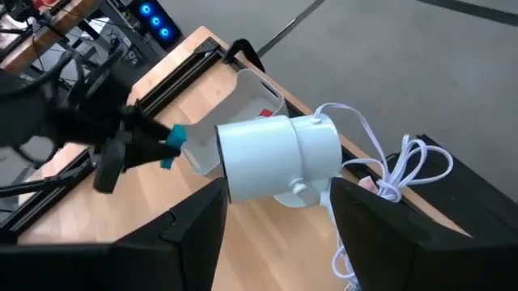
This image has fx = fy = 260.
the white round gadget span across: 15.0 cm.
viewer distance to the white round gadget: 31.2 cm.
